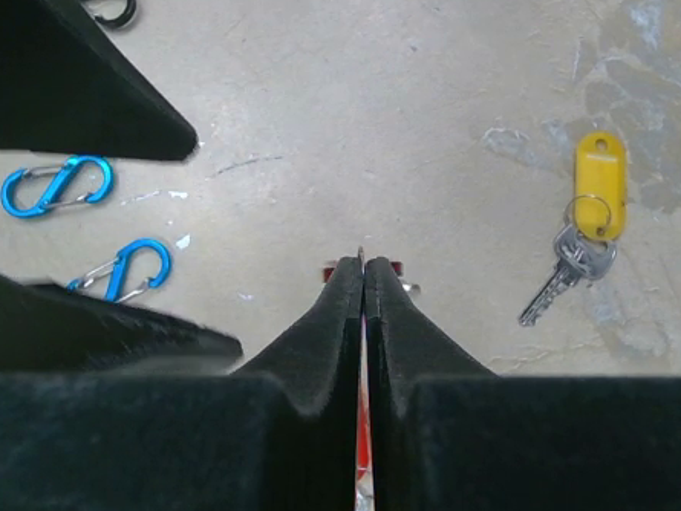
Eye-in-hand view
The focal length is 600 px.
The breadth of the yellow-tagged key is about 0.022 metres.
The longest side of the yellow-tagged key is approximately 0.049 metres.
